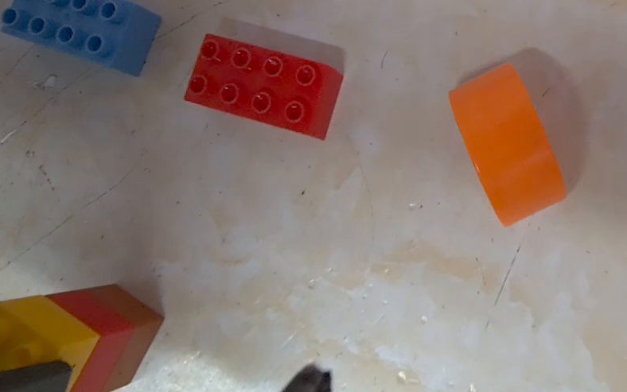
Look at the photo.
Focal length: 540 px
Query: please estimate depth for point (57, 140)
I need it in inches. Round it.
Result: 13 inches
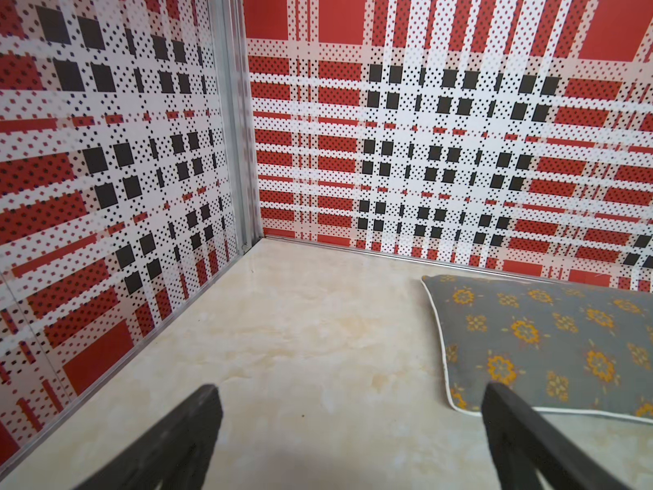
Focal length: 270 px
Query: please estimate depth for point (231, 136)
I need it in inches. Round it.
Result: 19 inches
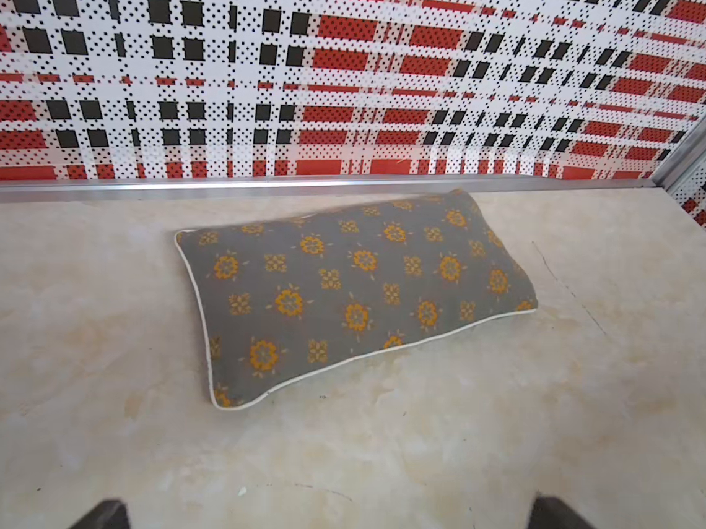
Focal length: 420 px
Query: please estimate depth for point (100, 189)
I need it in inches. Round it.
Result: 18 inches
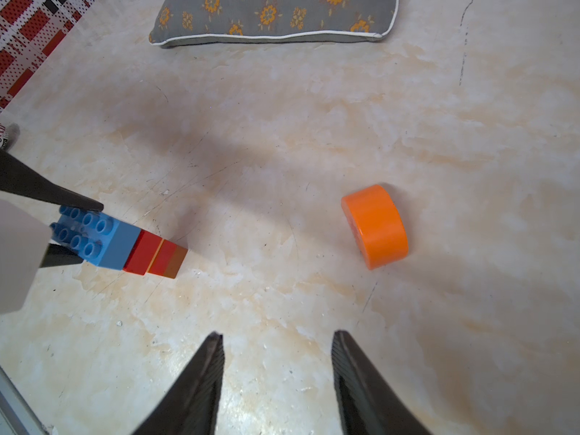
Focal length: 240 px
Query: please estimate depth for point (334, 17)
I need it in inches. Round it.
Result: 11 inches
